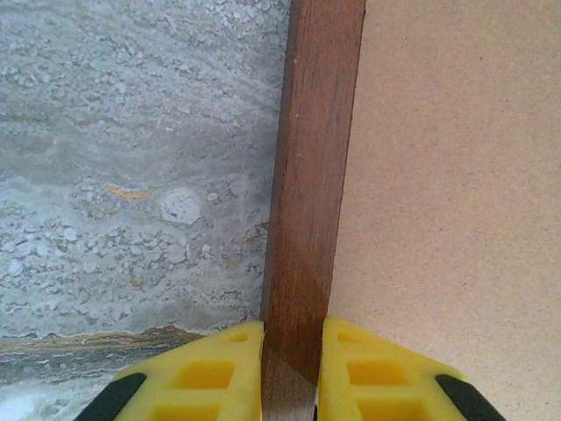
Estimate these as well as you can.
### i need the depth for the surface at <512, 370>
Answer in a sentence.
From where the picture was taken, the surface at <512, 370> is about 119 mm away.

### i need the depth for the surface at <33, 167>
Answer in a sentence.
From where the picture was taken, the surface at <33, 167> is about 86 mm away.

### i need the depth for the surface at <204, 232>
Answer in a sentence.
From where the picture was taken, the surface at <204, 232> is about 95 mm away.

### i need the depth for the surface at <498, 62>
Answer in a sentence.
From where the picture was taken, the surface at <498, 62> is about 101 mm away.

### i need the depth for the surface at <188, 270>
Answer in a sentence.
From where the picture was taken, the surface at <188, 270> is about 96 mm away.

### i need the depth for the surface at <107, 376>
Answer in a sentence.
From where the picture was taken, the surface at <107, 376> is about 96 mm away.

